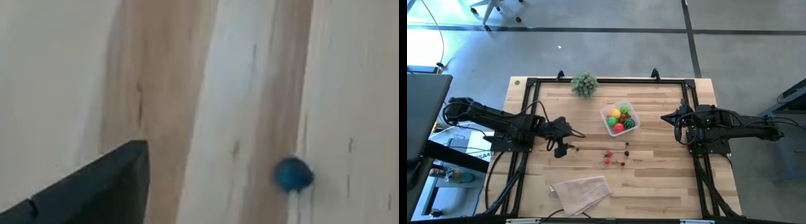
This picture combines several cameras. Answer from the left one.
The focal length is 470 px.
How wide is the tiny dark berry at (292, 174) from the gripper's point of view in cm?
1.5 centimetres

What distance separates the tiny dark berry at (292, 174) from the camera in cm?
18.7 centimetres

